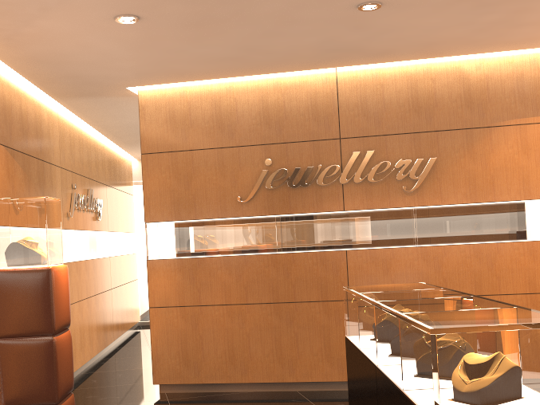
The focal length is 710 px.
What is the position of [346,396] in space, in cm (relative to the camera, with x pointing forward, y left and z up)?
(699, -76, -193)

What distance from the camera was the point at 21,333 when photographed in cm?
489

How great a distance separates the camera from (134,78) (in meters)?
7.21

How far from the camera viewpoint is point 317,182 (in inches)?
287

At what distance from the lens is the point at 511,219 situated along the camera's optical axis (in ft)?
23.1

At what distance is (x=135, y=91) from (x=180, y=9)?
2870 mm

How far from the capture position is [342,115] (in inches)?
289

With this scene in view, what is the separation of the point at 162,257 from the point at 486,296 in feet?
11.0

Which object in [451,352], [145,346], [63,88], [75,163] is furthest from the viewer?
[145,346]

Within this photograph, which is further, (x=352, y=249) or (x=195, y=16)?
(x=352, y=249)

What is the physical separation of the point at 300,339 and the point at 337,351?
39 cm

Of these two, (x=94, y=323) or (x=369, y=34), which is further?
(x=94, y=323)

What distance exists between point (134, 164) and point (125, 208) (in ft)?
4.50

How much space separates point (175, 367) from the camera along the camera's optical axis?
7.50 meters

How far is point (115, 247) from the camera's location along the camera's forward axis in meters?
11.7

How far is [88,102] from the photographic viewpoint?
8.24m

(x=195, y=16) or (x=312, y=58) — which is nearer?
(x=195, y=16)

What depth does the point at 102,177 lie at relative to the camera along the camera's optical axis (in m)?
11.0

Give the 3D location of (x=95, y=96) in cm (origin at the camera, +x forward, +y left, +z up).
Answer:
(792, 196, 119)

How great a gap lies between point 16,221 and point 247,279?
9.82 feet

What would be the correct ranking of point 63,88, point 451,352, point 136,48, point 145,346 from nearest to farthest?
1. point 451,352
2. point 136,48
3. point 63,88
4. point 145,346

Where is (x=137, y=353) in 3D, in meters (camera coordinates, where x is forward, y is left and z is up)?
(10.39, 1.97, -2.25)

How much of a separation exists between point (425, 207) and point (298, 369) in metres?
2.11
